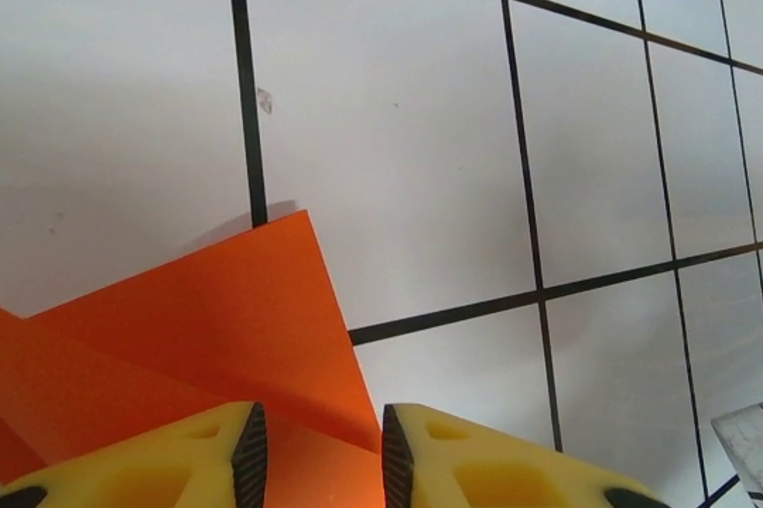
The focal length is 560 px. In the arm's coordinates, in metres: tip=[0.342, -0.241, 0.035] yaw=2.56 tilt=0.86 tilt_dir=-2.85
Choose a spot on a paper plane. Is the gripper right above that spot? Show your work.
Paper plane: pixel (194, 333)
Spot straight below the gripper: (247, 407)
Offset right in the image ≈ -0.013 m
Offset up in the image ≈ 0.016 m
Image right, in the arm's axes = (cos(yaw), sin(yaw)) = (cos(2.56), sin(2.56)) = (-0.836, 0.549)
Image up, in the arm's axes = (-sin(yaw), cos(yaw)) = (-0.549, -0.836)
Move = offset right × image right + offset up × image up = -0.013 × (-0.836, 0.549) + 0.016 × (-0.549, -0.836) = (0.002, -0.021) m
Goal = tip + move = (0.342, -0.241) + (0.002, -0.021) = (0.344, -0.262) m
Distance to move = √(0.002² + (-0.021)²) = 0.021 m
Lined up (within 0.02 m)? 0.021 ≥ 0.02, so no
